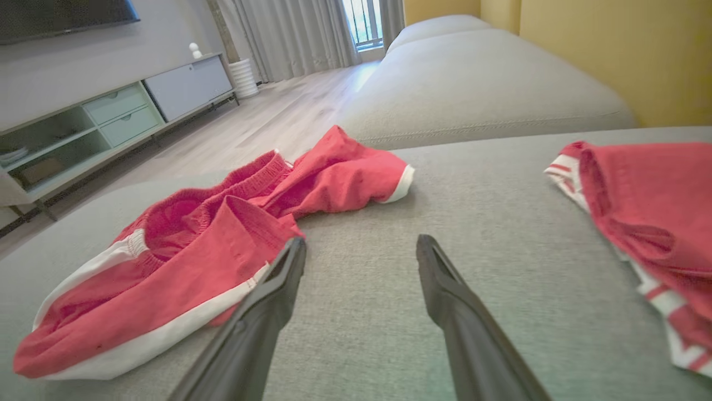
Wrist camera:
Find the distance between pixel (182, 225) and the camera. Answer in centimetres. The depth is 24.3 cm.
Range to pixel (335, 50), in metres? It's roughly 3.260 m from the lens.
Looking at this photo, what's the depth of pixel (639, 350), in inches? About 4.7 in.
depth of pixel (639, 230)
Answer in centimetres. Around 14.2 cm.
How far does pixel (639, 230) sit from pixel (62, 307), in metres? It comes to 0.376 m.
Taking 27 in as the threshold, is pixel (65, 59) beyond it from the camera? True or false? true
